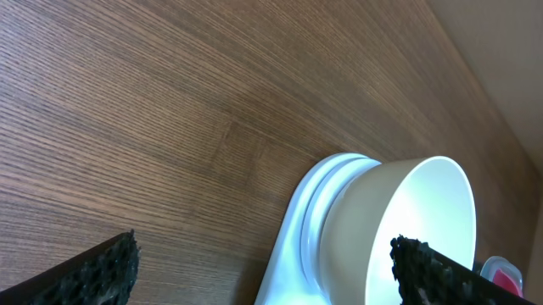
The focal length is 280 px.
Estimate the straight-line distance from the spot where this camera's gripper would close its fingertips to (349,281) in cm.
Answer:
11.2

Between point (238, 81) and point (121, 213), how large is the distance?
0.130 meters

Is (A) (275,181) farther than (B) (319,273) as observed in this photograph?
Yes

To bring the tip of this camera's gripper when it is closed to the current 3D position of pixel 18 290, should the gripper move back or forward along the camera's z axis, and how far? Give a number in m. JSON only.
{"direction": "back", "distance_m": 0.038}

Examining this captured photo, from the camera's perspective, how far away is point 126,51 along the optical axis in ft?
0.586

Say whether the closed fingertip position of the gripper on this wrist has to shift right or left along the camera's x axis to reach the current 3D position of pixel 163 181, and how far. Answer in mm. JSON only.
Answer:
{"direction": "left", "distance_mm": 76}

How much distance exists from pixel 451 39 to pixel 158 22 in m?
0.436

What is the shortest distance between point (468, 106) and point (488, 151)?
13.0cm

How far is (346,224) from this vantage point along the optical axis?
0.198m

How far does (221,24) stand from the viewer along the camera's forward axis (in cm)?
21.4

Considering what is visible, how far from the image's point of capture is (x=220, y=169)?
0.722 ft

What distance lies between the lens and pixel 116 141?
0.178m

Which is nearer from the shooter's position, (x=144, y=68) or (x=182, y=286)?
(x=144, y=68)

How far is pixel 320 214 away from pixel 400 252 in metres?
0.129

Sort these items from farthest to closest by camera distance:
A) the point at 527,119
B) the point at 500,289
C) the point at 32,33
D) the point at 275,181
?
1. the point at 527,119
2. the point at 275,181
3. the point at 32,33
4. the point at 500,289

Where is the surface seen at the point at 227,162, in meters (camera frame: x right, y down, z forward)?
(-0.036, 0.007, 0.224)

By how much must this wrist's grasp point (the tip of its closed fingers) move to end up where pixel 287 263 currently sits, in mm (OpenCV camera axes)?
(14, 60, 139)

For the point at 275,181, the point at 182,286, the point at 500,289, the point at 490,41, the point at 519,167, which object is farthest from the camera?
the point at 519,167

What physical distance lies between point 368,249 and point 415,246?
0.292 feet

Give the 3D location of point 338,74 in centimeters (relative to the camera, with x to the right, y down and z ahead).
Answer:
(7.1, -8.3, 29.0)

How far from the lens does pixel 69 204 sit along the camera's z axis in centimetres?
16.6

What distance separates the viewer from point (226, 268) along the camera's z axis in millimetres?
228

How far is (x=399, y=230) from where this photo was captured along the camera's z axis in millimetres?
286

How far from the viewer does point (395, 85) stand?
34.8cm

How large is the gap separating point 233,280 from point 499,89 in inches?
21.99

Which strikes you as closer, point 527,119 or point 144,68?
point 144,68

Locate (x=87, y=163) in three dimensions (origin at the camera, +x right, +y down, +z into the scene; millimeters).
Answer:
(-115, 6, 170)
